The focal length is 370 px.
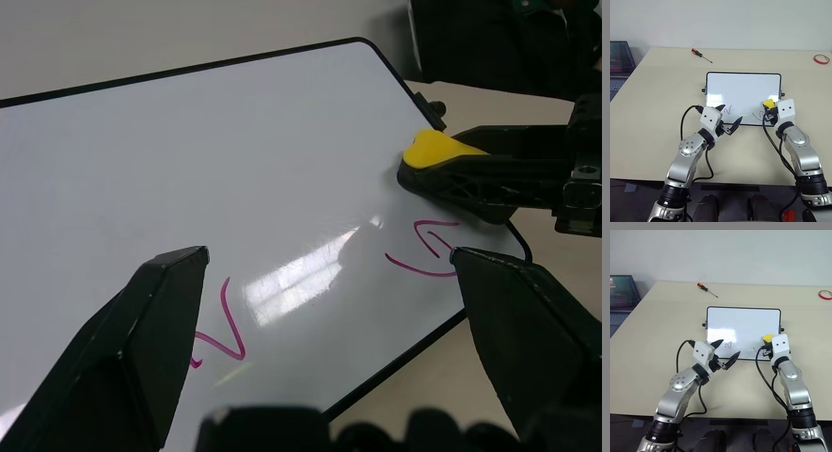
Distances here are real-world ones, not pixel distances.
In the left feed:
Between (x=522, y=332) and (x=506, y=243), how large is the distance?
214 millimetres

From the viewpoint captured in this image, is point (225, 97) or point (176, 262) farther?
point (225, 97)

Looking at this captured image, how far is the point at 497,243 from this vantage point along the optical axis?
0.26 metres

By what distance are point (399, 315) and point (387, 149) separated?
113 mm

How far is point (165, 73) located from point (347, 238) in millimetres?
142

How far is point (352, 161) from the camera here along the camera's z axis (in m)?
0.24

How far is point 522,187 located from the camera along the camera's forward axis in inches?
7.28

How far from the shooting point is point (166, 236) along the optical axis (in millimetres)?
180

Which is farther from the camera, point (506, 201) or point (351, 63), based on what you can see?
point (351, 63)

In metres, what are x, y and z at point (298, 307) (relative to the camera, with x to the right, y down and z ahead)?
(-0.002, 0.042, 0.191)

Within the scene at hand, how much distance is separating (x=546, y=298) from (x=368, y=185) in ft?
0.57

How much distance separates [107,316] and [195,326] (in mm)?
29

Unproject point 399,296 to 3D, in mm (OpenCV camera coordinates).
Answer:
(57, 41, 217)

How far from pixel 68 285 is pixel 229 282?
0.225 feet

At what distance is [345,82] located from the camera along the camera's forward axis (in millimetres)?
270

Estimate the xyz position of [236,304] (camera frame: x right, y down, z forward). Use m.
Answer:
(-0.031, 0.037, 0.180)

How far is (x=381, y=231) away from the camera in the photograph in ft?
0.76

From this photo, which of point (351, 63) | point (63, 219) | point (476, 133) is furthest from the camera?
point (351, 63)

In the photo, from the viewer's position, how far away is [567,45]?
2.473ft

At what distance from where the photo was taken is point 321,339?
0.621ft

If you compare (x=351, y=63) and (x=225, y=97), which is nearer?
(x=225, y=97)

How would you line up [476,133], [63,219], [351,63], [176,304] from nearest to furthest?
1. [176,304]
2. [63,219]
3. [476,133]
4. [351,63]

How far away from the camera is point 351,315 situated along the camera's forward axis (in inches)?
7.92
